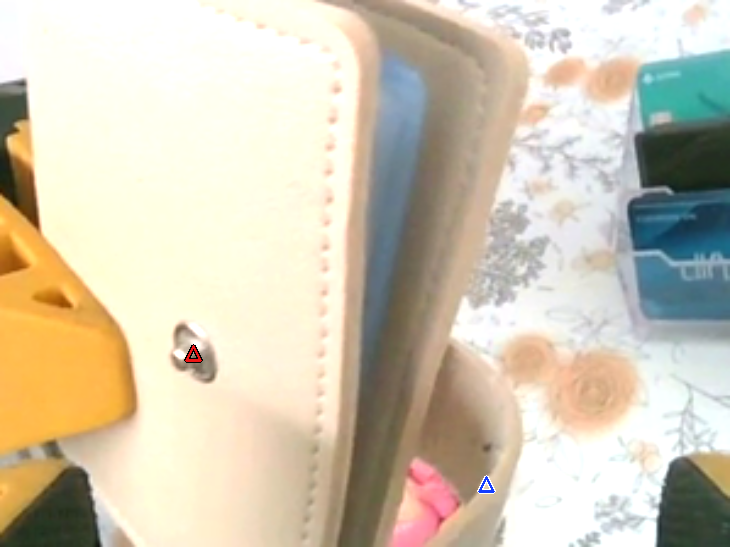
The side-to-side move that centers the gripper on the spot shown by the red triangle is 2.5 cm to the left.
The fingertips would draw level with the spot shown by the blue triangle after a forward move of 2.0 cm.
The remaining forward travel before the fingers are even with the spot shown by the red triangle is 2.5 cm.
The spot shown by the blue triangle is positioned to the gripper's right.
